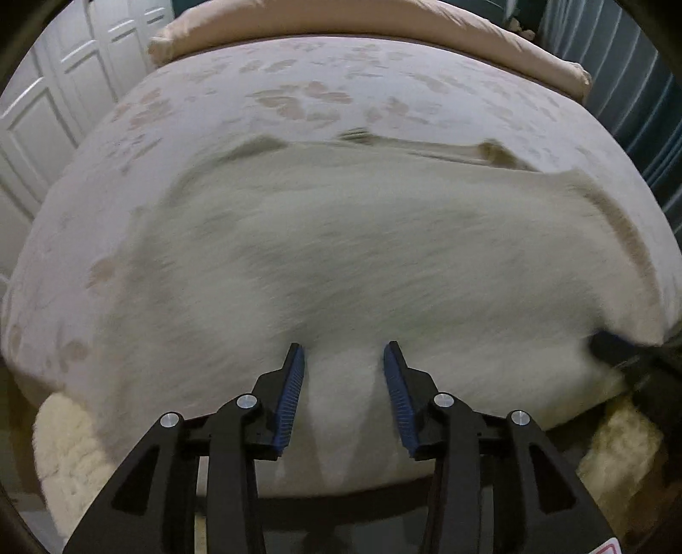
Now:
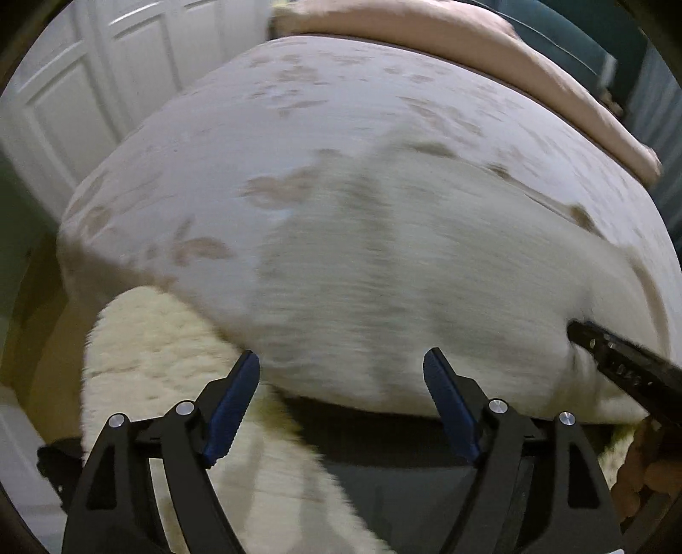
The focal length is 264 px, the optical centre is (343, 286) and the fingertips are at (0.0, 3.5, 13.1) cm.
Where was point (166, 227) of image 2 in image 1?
[51, 336]
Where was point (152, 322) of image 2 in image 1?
[60, 428]
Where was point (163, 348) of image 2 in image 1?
[70, 451]
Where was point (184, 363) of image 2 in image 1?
[85, 461]
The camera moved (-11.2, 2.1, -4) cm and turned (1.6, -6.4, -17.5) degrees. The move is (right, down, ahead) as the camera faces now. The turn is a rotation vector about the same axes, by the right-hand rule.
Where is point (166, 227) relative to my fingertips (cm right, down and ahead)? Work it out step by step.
Match in image 1: (51, 336)
Lens distortion: too large to triangulate
Depth by eye ~ 20.1 cm
Right of the camera ~ -16.5 cm
Down from the camera ~ -5.4 cm
Offset = (right, down, depth) - fingertips = (-16.5, -5.4, 20.1) - (0.0, 3.5, 13.1) = (-16.5, -8.9, 7.0) cm
If I closed now, would that point be between the fingertips? no
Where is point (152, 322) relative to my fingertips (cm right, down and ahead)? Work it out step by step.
Match in image 1: (60, 428)
Lens distortion: too large to triangulate
Depth by eye ~ 15.6 cm
Right of the camera ~ -14.0 cm
Down from the camera ~ 2.7 cm
Offset = (right, down, depth) - fingertips = (-14.0, 2.7, 15.6) - (0.0, 3.5, 13.1) = (-14.0, -0.8, 2.5) cm
If I closed now, would that point be between the fingertips? no
